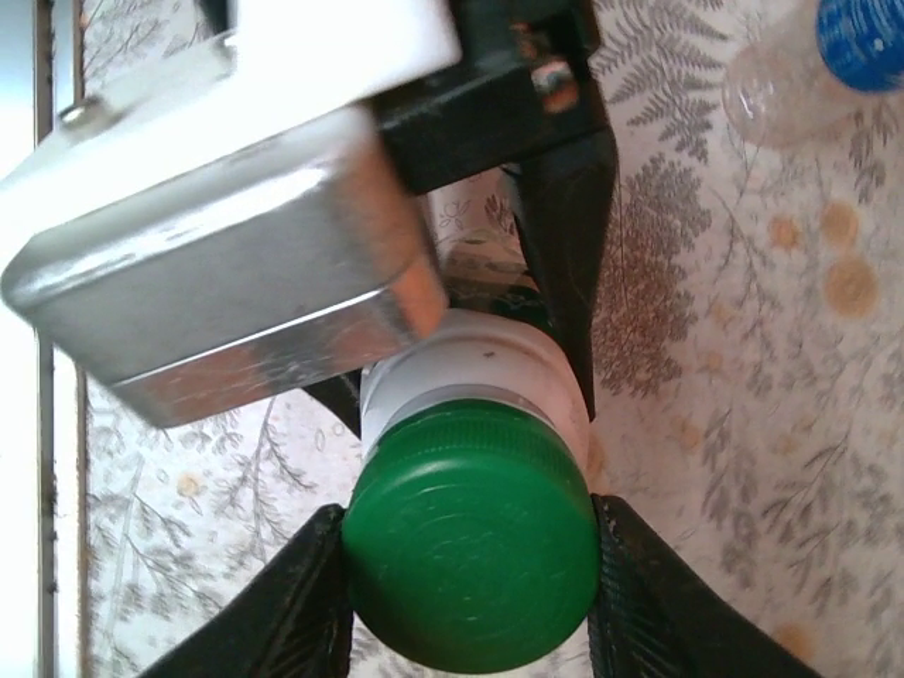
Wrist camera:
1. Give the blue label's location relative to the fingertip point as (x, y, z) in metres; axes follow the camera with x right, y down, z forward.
[0.175, -0.169, 0.144]
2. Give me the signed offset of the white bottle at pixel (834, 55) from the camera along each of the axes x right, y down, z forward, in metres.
[0.177, -0.134, 0.254]
